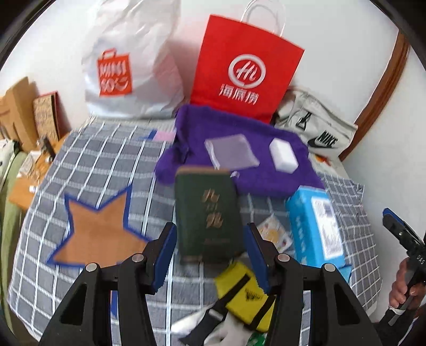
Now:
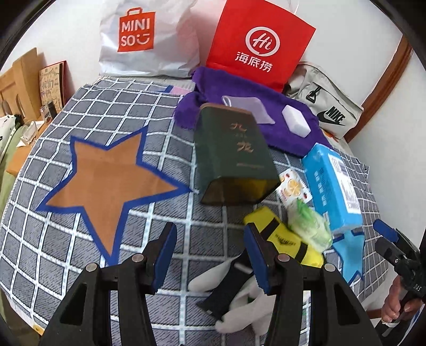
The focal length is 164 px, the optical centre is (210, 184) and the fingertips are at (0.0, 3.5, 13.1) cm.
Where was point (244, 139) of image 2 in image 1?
[215, 210]
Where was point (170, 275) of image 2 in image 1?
[157, 319]
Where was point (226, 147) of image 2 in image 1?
[197, 222]
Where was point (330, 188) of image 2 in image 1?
[309, 237]
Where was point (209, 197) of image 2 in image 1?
[187, 257]
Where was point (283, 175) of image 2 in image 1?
[261, 226]
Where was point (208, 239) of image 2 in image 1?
[187, 292]
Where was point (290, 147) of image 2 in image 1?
[274, 190]
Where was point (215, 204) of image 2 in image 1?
[193, 262]
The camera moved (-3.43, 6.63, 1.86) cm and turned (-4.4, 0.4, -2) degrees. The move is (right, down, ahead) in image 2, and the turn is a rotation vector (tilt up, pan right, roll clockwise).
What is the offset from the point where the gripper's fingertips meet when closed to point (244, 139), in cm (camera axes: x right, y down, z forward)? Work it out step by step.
In image 1: (215, 210)
Lens distortion: small
With the camera's turn undone = (215, 210) rotated by (4.4, -0.4, 2) degrees = (213, 197)
Disparity in y = 197 - 139 = 58 px
Pixels from centre = 197 - 184 = 13 px
Depth = (focal length * move down - pixels from centre * move ahead) / disparity = (164 * 6.63 - 13 * 1.86) / 58 = (1087.32 - 24.18) / 58 = 1063.14 / 58 = 18.3 cm
Right of the camera ≈ 4.0 cm
Down from the camera ≈ -5.3 cm
Offset = (right, down, depth) - fingertips = (4.0, -5.3, 18.3) - (0.0, 3.5, 13.1) = (4.0, -8.8, 5.2) cm
Between the fingers? no
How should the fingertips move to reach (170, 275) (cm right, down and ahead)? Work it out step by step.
In image 1: (157, 319)
Lens distortion: too large to triangulate
Estimated depth ≈ 14.0 cm
Right of the camera ≈ -3.9 cm
Down from the camera ≈ 8.9 cm
Offset = (right, down, depth) - fingertips = (-3.9, 8.9, 14.0) - (0.0, 3.5, 13.1) = (-3.9, 5.4, 0.9) cm
Between the fingers? no
